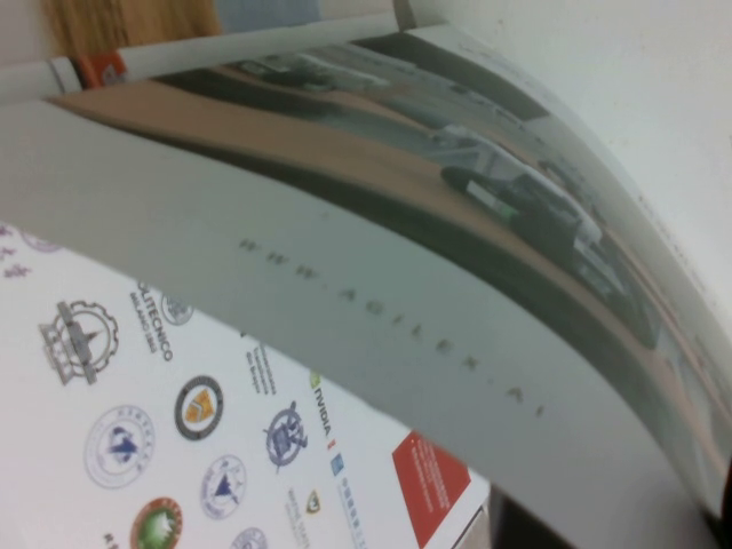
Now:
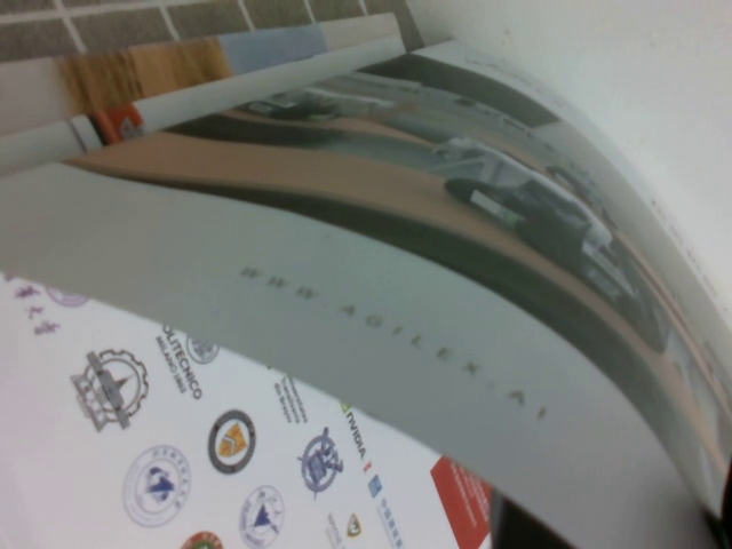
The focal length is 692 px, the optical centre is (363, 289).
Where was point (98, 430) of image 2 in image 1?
[64, 384]
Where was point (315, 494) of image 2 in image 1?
[277, 468]
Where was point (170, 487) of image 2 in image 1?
[133, 449]
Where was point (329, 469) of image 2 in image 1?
[294, 444]
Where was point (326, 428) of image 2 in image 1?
[294, 402]
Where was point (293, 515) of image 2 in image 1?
[254, 487]
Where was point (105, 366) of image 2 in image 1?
[75, 318]
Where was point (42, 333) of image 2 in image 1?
[12, 276]
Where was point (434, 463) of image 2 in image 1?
[396, 446]
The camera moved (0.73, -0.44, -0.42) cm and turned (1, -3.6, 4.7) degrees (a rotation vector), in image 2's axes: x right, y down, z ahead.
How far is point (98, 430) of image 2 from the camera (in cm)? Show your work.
Same point in image 1: (64, 384)
Lens distortion: small
Corrected for the turn = (64, 384) rotated by (-1, 3.6, -4.7) degrees = (122, 416)
Shift in x = 122 - 98 = 24 px
Pixels from centre = 122 - 363 = -241 px
Depth = (focal length * move right - pixels from centre * move ahead) / shift = (692 * 0.73 - (-241) * (-0.42)) / 24 = (505.16 - 101.22) / 24 = 403.94 / 24 = 16.8 cm
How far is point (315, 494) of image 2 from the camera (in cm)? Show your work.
Same point in image 1: (277, 468)
Lens distortion: small
Corrected for the turn = (277, 468) rotated by (-1, 3.6, -4.7) degrees = (336, 485)
Shift in x = 336 - 315 = 21 px
Pixels from centre = 336 - 363 = -27 px
Depth = (focal length * move right - pixels from centre * move ahead) / shift = (692 * 0.73 - (-27) * (-0.42)) / 21 = (505.16 - 11.34) / 21 = 493.82 / 21 = 23.5 cm
